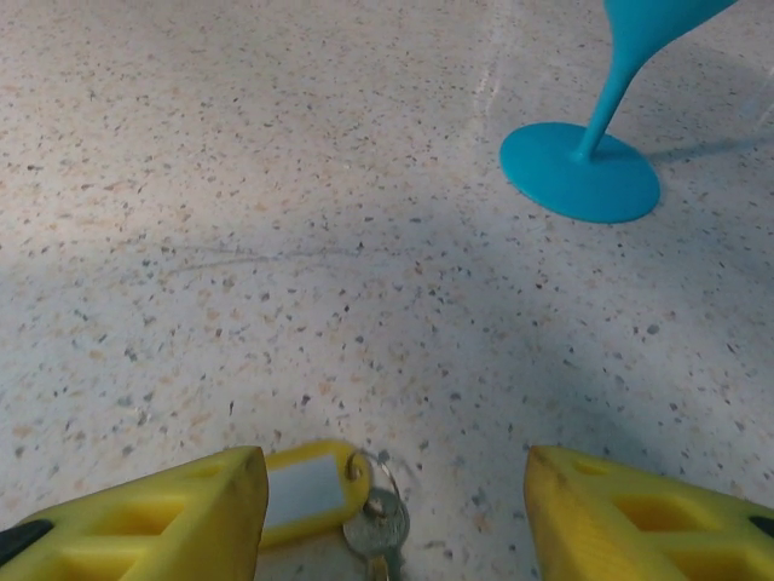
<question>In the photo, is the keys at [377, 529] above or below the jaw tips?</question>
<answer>In the photo, the keys at [377, 529] is below the jaw tips.</answer>
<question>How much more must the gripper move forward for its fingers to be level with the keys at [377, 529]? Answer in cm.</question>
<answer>1.1cm along the approach axis.</answer>
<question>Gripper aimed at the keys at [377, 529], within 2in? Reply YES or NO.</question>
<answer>YES</answer>
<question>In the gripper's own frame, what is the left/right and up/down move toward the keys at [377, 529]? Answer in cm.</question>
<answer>Shift 0.4cm to the left and 3.1cm down.</answer>
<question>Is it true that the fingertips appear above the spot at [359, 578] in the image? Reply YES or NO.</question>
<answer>YES.</answer>
